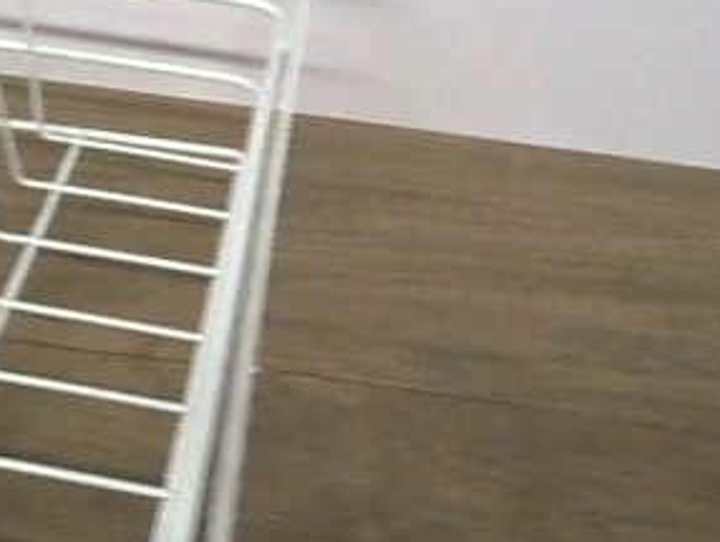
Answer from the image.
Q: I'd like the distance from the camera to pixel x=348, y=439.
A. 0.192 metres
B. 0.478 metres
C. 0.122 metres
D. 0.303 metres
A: D
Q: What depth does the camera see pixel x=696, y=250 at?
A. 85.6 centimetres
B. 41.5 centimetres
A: B
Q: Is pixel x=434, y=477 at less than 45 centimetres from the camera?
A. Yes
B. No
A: A
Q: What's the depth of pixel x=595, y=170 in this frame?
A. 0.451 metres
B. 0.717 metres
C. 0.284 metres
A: A
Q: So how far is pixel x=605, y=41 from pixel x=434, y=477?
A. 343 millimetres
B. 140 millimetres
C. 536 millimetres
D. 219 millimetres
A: D
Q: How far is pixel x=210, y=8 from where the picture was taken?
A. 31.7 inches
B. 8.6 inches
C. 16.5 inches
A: C
